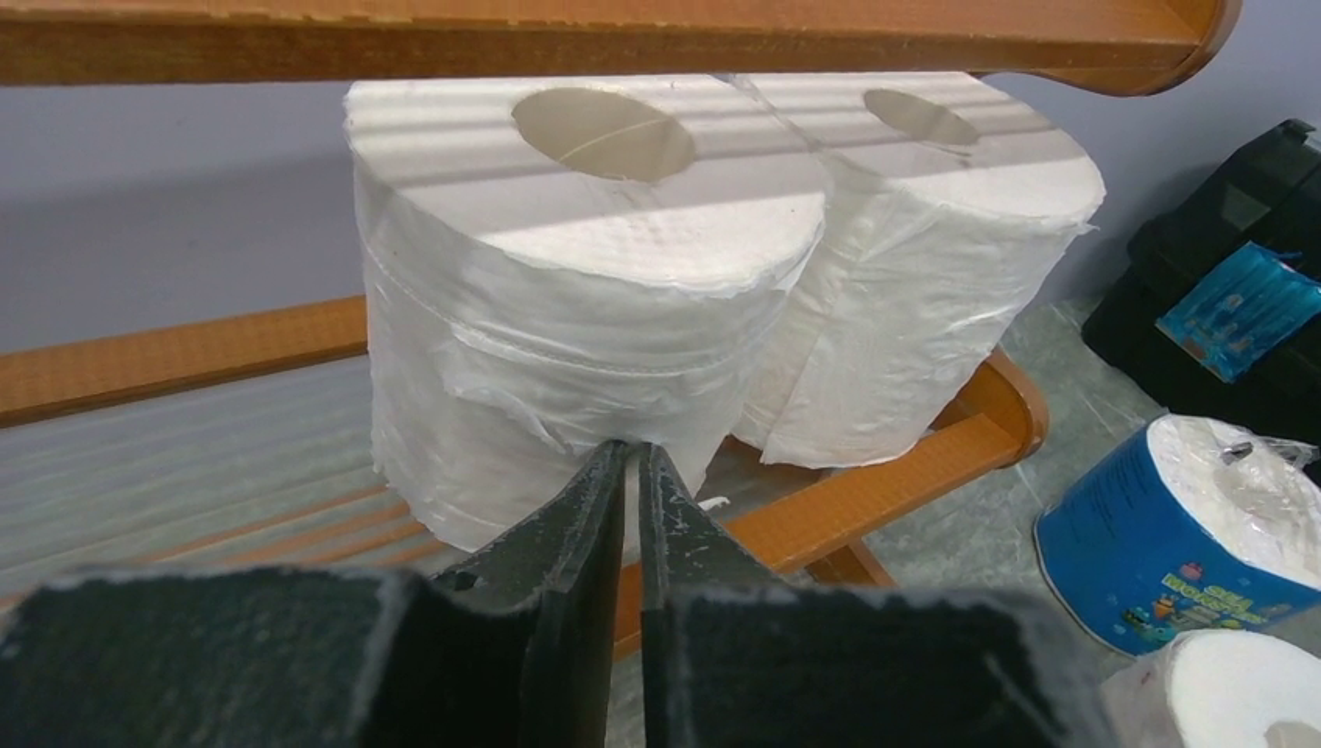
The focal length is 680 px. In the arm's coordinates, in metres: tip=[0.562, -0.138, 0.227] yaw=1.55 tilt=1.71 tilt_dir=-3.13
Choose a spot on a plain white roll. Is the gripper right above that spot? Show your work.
Plain white roll: pixel (589, 209)
Where the gripper would land: (631, 457)
Gap right in the image ≈ -0.017 m
Gap up in the image ≈ 0.013 m
Image right, in the arm's axes = (cos(yaw), sin(yaw)) = (cos(1.55), sin(1.55)) = (0.021, 1.000)
Image up, in the arm's axes = (-sin(yaw), cos(yaw)) = (-1.000, 0.021)
Move = gap right · image right + gap up · image up = -0.017 · (0.021, 1.000) + 0.013 · (-1.000, 0.021) = (-0.013, -0.017) m
Goal = tip + move = (0.562, -0.138) + (-0.013, -0.017) = (0.549, -0.155) m
Distance to move = √((-0.013)² + (-0.017)²) = 0.021 m
Lined up (within 0.02 m)? 0.021 ≥ 0.02, so no
